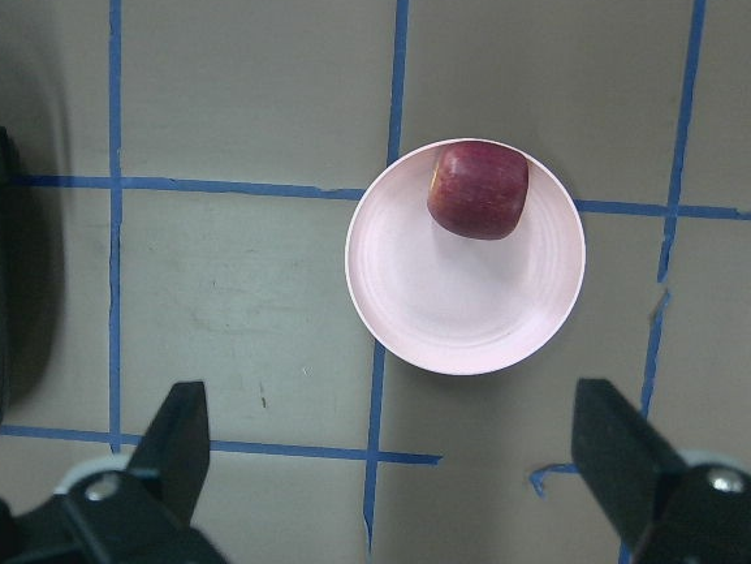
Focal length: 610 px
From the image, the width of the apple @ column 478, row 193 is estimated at 6.9 centimetres.
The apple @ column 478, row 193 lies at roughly 44.2 centimetres from the camera.
